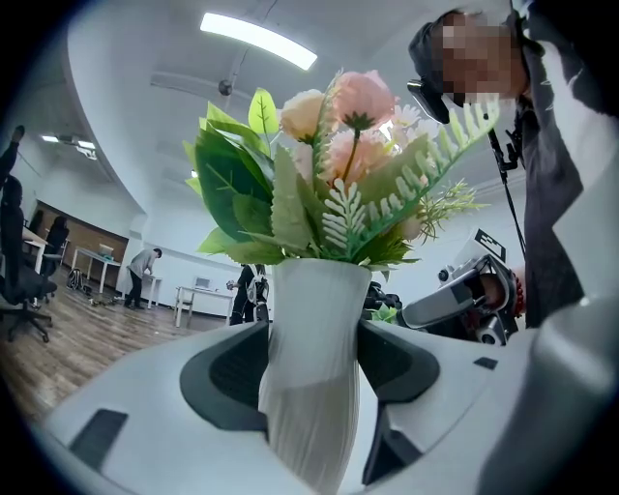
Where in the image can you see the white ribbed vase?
[312,388]

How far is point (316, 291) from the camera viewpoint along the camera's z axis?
0.086 meters
